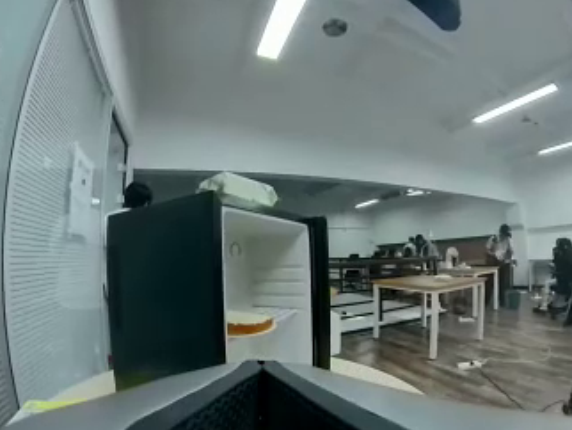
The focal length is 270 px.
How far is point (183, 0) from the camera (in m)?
2.144
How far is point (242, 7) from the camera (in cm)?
229.2
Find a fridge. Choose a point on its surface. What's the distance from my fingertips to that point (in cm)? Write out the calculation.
Where the fingertips would meet: at (274, 353), depth ≈ 11.0 cm
Fridge: at (189, 260), depth ≈ 43.2 cm
Forward = object depth − fingertip depth = 43.2 − 11.0 = 32.2 cm
Right of the fingertips ≈ -11.7 cm
Down from the fingertips ≈ -0.4 cm
Total distance = √(forward² + right² + down²) = √(32.2² + (-11.7)² + (-0.4)²) = 34.3 cm
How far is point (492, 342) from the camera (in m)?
2.338
